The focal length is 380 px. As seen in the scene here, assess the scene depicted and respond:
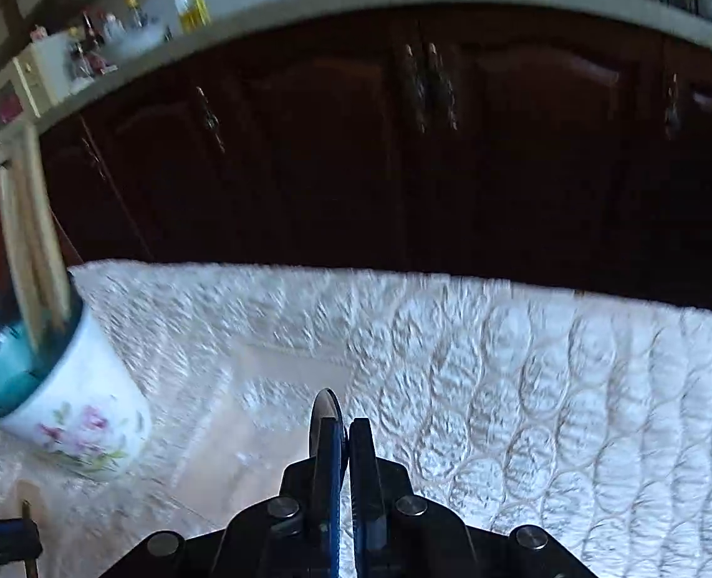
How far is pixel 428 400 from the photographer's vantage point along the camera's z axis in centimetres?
22.3

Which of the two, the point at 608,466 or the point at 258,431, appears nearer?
the point at 608,466

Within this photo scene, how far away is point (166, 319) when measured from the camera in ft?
0.986

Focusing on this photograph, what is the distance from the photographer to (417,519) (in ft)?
0.236

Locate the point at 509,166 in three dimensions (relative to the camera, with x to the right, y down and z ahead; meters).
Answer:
(0.269, -0.221, 0.621)

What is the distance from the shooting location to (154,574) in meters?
0.050

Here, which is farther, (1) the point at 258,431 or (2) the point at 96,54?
(2) the point at 96,54

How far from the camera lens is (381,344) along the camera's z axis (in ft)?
0.796

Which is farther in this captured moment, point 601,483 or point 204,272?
point 204,272

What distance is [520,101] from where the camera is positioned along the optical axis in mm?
536

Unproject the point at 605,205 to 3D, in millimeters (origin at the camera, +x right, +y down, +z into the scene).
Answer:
(464, -169, 601)

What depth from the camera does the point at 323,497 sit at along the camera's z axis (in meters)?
0.078

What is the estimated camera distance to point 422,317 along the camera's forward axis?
0.790ft

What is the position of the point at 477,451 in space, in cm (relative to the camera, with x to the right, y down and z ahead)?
(7.2, 9.2, 20.2)

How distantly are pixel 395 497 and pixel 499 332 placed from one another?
165 millimetres

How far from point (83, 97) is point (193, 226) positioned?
0.452 m

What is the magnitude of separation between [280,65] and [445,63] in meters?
0.276

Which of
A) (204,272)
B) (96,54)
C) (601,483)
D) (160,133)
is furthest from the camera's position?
(96,54)

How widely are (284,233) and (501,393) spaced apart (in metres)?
0.711

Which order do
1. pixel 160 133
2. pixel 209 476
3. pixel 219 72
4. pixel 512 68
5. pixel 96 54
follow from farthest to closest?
pixel 96 54, pixel 160 133, pixel 219 72, pixel 512 68, pixel 209 476

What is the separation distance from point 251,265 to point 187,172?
28.3 cm

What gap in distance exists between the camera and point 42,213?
0.146 meters

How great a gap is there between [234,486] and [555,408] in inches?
8.06
